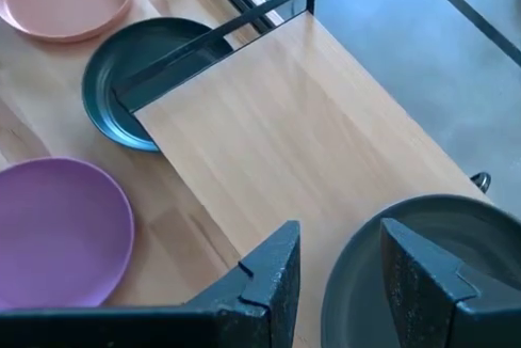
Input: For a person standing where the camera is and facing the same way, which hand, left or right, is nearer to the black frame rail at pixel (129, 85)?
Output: left
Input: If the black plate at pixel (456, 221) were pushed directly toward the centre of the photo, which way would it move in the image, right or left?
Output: left
